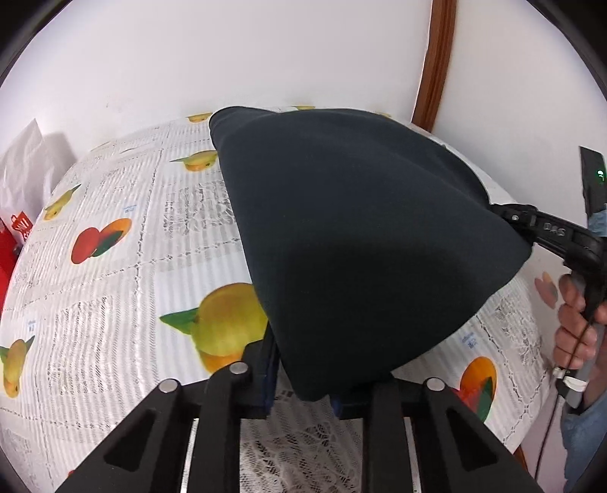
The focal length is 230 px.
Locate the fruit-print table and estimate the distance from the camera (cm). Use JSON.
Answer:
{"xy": [113, 303], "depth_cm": 13.1}

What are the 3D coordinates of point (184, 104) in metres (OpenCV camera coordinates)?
(-0.252, -0.345, 0.376)

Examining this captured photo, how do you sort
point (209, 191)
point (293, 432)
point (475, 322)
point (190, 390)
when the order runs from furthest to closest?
1. point (209, 191)
2. point (475, 322)
3. point (293, 432)
4. point (190, 390)

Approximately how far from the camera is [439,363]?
0.123m

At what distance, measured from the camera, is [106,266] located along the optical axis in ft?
0.495

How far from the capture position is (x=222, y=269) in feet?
0.525

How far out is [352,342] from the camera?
0.077 meters

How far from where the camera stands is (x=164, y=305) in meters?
0.137

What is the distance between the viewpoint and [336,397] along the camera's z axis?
71 mm

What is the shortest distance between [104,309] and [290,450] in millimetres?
158

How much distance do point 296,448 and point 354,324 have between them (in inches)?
2.97

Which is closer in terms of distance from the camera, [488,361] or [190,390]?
[190,390]

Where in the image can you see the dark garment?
[360,235]

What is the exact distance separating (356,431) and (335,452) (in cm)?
1.6

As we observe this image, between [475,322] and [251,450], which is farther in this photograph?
[475,322]

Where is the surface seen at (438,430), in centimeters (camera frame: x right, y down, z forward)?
(4.0, 4.8, 4.5)

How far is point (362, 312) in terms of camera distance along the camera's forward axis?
3.15 inches

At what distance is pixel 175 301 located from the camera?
14.0cm

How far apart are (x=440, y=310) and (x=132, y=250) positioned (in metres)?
0.221
